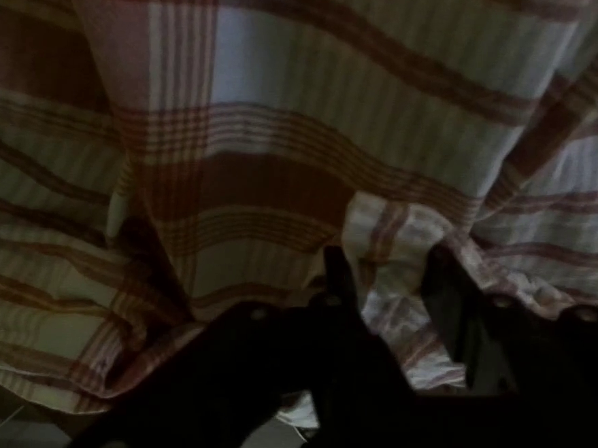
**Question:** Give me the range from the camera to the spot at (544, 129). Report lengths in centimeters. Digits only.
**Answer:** 14.0

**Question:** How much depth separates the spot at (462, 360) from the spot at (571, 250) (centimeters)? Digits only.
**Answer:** 4.4

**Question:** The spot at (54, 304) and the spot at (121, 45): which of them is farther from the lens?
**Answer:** spot at (54, 304)

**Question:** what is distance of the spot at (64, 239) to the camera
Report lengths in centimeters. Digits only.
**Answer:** 19.3

